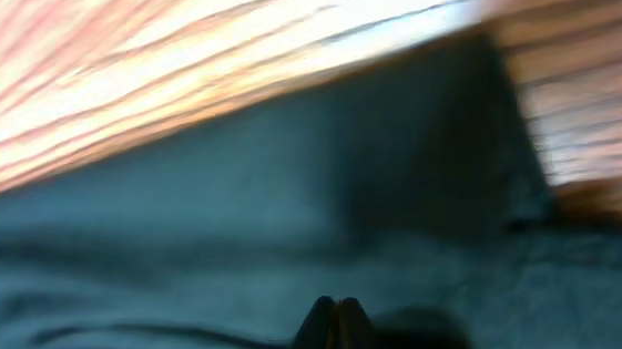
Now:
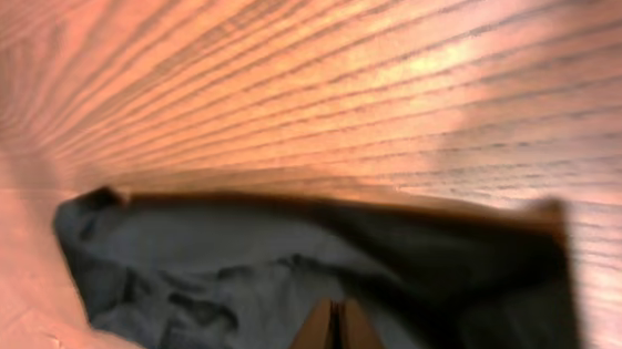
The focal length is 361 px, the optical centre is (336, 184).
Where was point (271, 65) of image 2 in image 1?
out of view
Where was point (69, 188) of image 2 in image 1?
out of view
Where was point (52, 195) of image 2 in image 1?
out of view
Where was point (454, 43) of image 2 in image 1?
out of view
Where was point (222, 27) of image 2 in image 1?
out of view
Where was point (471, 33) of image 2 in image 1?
out of view
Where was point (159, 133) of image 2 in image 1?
out of view
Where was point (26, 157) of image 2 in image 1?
out of view
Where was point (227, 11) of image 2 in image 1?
out of view
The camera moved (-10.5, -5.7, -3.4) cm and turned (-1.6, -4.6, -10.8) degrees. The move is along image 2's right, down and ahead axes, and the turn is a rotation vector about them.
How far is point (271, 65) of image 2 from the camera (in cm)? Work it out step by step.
Match in image 1: out of view, so can't triangulate
Depth by eye: about 16.7 cm
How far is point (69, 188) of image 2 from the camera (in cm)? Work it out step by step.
Match in image 1: out of view, so can't triangulate
Depth by eye: about 35.0 cm
